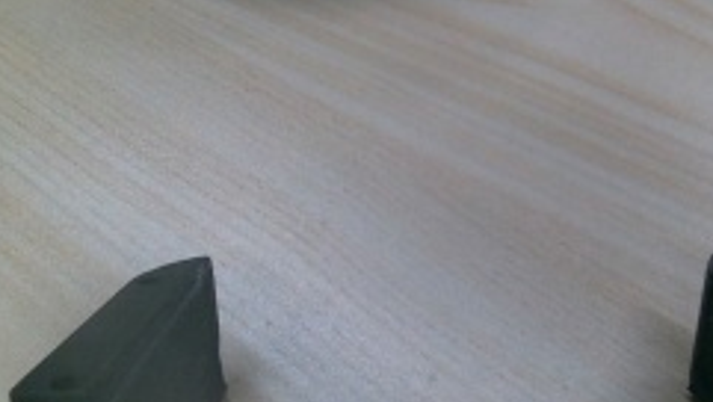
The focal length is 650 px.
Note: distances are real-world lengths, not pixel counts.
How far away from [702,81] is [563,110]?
40 mm

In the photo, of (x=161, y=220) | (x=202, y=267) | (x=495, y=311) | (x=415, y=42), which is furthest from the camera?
(x=415, y=42)

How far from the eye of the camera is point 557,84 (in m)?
0.176

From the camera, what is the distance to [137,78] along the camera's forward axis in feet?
0.631

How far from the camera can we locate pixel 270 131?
0.579ft

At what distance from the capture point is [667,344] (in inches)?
5.24

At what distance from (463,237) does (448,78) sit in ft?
0.170

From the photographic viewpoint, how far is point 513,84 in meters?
0.178

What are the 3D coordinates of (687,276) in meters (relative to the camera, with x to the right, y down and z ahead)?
(0.076, 0.017, 0.142)

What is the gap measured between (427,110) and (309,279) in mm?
58

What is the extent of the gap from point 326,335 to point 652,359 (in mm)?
71

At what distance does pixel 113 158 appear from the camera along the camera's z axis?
6.94 inches

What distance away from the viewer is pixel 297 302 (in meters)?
0.147

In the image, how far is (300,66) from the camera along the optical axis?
0.189 m

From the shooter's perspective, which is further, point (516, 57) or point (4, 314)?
point (516, 57)

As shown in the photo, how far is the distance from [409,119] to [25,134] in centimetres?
10.5

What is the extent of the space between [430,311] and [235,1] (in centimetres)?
12.0

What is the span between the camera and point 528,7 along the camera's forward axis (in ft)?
0.638

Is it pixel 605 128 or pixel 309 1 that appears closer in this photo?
pixel 605 128

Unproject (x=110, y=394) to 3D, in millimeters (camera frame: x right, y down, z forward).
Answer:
(-26, 20, 68)

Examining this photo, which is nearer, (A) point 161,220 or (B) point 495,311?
(B) point 495,311

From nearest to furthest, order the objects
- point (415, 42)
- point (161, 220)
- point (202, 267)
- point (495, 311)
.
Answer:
point (202, 267) → point (495, 311) → point (161, 220) → point (415, 42)

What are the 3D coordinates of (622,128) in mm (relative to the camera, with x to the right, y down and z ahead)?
(70, -19, 166)
